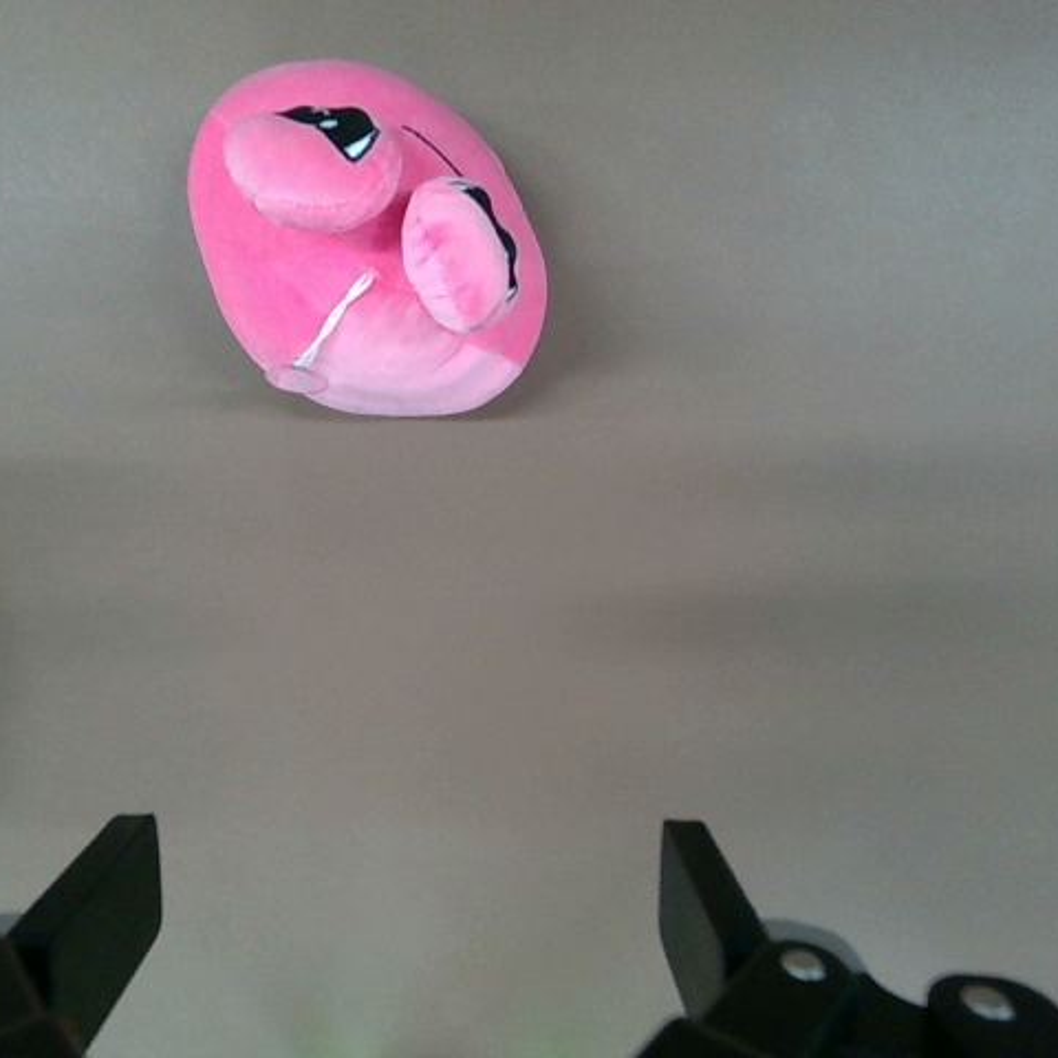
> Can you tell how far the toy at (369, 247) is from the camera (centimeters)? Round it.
Around 34 cm.
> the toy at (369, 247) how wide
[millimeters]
That'd be about 143 mm.
